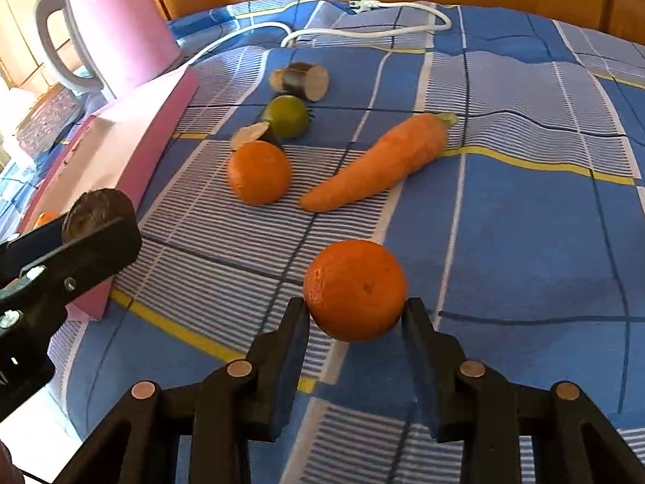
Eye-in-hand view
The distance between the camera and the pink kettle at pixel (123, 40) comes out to 312 millimeters.
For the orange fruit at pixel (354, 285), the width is 38 millimeters.
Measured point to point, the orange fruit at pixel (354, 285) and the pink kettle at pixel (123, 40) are 458 millimeters apart.
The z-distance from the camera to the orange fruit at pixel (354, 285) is 109 millimeters.
